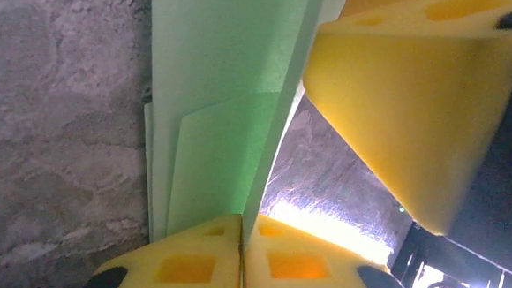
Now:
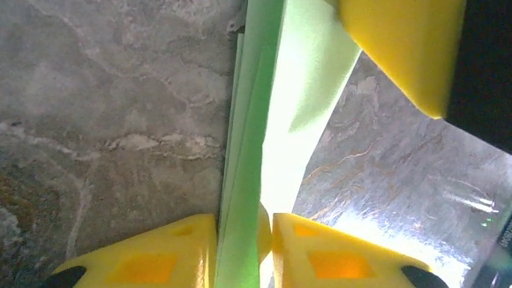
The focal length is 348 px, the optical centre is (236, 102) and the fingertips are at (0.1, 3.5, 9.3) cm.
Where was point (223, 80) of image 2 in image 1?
[139, 153]
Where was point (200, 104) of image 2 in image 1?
[112, 187]
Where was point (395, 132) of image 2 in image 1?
[328, 158]
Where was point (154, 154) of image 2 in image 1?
[53, 258]
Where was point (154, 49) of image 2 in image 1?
[44, 139]
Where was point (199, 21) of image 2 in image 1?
[104, 93]
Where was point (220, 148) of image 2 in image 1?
[139, 227]
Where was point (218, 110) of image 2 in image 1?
[134, 188]
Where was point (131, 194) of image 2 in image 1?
out of view
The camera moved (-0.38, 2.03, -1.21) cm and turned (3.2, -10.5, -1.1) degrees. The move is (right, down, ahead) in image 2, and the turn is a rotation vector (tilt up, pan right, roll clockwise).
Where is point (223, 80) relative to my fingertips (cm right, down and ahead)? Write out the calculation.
In image 1: (139, 153)
Lens distortion: small
With the camera's turn undone = (139, 153) rotated by (-3.2, 10.5, 1.1) degrees = (203, 170)
Shift in y = 170 − 80 = 90 px
Pixels from centre = 170 − 102 = 68 px
Depth = (focal length × move down − pixels from centre × move ahead) ÷ shift = (348 × 2.03 − 68 × (-1.21)) ÷ 90 = (706.44 − (-82.28)) ÷ 90 = 788.72 ÷ 90 = 8.8 cm
Right of the camera = (x − centre x) × depth ÷ focal length = (223 − 236) × 8.8 ÷ 348 = -0.3 cm
Down from the camera = (y − centre y) × depth ÷ focal length = (80 − 102) × 8.8 ÷ 348 = -0.6 cm
From the fingertips = (right, down, depth) − fingertips = (-0.3, -0.6, 8.8) − (0.1, 3.5, 9.3) = (-0.4, -4.1, -0.5) cm
Between the fingers? no
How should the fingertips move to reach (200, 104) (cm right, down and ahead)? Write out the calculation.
In image 1: (112, 187)
Lens distortion: small
With the camera's turn undone = (112, 187) rotated by (-3.2, 10.5, 1.1) degrees = (177, 202)
Shift in y = 202 − 104 = 98 px
Pixels from centre = 202 − 102 = 100 px
Depth = (focal length × move down − pixels from centre × move ahead) ÷ shift = (348 × 2.03 − 100 × (-1.21)) ÷ 98 = (706.44 − (-121)) ÷ 98 = 827.44 ÷ 98 = 8.4 cm
Right of the camera = (x − centre x) × depth ÷ focal length = (200 − 236) × 8.4 ÷ 348 = -0.9 cm
Down from the camera = (y − centre y) × depth ÷ focal length = (104 − 102) × 8.4 ÷ 348 = 0.0 cm
From the fingertips = (right, down, depth) − fingertips = (-0.9, 0.0, 8.4) − (0.1, 3.5, 9.3) = (-1.0, -3.5, -0.9) cm
Between the fingers? no
